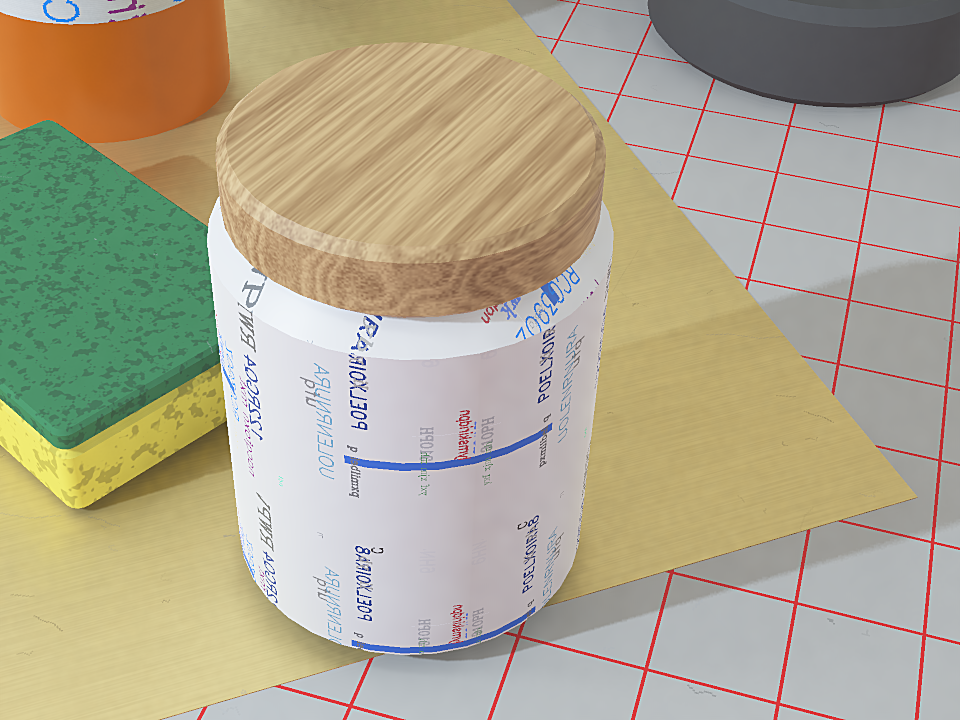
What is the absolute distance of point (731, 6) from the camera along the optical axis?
0.462 metres

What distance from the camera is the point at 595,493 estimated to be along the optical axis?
0.343 metres

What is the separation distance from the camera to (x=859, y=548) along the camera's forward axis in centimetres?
33.3

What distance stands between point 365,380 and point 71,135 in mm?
189

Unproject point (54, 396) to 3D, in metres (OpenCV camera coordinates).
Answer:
(-0.094, 0.008, 0.324)

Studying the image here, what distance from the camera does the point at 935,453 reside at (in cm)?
35.7

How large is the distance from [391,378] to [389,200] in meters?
0.030

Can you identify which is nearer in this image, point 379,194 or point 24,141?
point 379,194

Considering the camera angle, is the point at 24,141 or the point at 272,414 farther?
the point at 24,141

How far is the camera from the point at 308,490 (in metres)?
0.274

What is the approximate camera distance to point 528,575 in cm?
29.7

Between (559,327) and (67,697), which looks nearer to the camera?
(559,327)

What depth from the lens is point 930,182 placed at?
445mm

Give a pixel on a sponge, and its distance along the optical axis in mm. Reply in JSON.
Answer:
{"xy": [99, 318], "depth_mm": 344}

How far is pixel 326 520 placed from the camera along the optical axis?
277 mm

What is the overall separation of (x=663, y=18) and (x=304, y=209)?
0.280 meters

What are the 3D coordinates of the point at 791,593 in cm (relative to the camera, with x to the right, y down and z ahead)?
(6.8, 5.1, 32.3)

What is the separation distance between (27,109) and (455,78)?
213 mm
